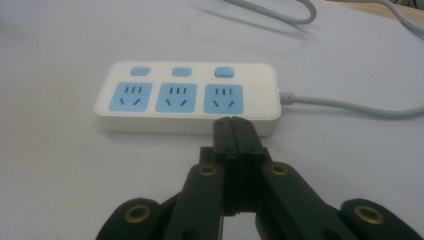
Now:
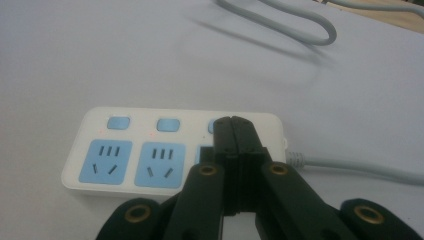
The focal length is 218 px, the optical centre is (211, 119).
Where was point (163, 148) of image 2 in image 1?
[178, 87]
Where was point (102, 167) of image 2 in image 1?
[128, 100]
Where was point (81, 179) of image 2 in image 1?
[110, 109]
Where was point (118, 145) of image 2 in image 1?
[140, 86]
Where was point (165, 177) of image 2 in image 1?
[181, 105]
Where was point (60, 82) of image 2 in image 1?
[84, 53]
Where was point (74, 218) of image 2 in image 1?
[100, 149]
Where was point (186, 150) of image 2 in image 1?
[197, 88]
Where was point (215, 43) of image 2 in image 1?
[216, 24]
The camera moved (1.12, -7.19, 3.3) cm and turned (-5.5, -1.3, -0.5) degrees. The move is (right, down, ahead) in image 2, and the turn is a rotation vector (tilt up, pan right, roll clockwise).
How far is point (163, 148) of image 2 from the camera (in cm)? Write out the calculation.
Match in image 1: (178, 87)
Lens distortion: small
With the camera's turn undone = (178, 87) rotated by (5.5, 1.3, 0.5) degrees = (183, 65)
Disparity in y = 65 - 148 = -83 px
Pixels from centre = 65 - 119 = -54 px
Depth = (focal length * move down - pixels from centre * move ahead) / disparity = (218 * (-7.19) - (-54) * 3.3) / (-83) = (-1567.42 - (-178.2)) / (-83) = -1389.22 / (-83) = 16.7 cm
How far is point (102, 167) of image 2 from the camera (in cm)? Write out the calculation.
Match in image 1: (128, 100)
Lens distortion: small
With the camera's turn undone = (128, 100) rotated by (5.5, 1.3, 0.5) degrees = (133, 78)
Disparity in y = 78 - 167 = -89 px
Pixels from centre = 78 - 119 = -41 px
Depth = (focal length * move down - pixels from centre * move ahead) / disparity = (218 * (-7.19) - (-41) * 3.3) / (-89) = (-1567.42 - (-135.3)) / (-89) = -1432.12 / (-89) = 16.1 cm
